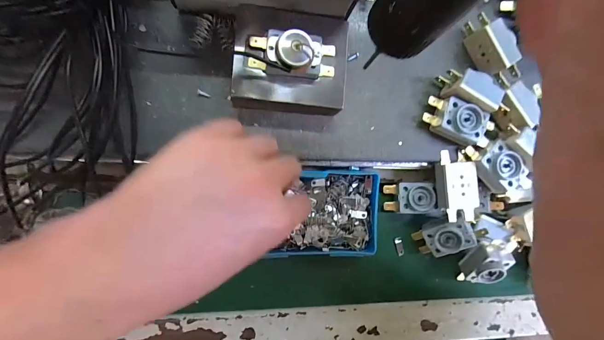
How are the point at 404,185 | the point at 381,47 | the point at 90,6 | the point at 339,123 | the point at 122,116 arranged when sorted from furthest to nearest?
1. the point at 404,185
2. the point at 339,123
3. the point at 122,116
4. the point at 90,6
5. the point at 381,47

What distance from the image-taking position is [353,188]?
0.877ft

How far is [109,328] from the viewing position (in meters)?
0.130

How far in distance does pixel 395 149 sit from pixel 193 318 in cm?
21.9

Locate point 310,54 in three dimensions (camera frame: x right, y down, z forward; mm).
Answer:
(6, -77, 206)

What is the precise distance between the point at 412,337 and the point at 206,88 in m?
0.283

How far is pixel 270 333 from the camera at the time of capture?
0.267m

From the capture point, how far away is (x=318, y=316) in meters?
0.274

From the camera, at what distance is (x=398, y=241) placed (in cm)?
29.0

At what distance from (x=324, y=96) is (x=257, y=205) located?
10.2 cm

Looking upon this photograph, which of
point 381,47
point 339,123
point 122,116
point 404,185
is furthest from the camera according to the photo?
point 404,185

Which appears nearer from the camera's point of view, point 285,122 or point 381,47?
point 381,47

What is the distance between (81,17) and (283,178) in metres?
0.158

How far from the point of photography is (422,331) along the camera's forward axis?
289 millimetres

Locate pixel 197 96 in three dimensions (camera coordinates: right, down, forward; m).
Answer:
(-0.079, -0.055, 0.234)

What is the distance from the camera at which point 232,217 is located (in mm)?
157

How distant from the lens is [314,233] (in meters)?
0.265

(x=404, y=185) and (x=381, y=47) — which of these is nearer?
(x=381, y=47)

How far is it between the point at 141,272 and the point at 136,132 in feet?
0.414

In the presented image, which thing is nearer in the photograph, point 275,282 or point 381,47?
point 381,47

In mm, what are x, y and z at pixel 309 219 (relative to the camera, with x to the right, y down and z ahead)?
(7, 43, 266)

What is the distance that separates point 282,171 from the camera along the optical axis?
185mm
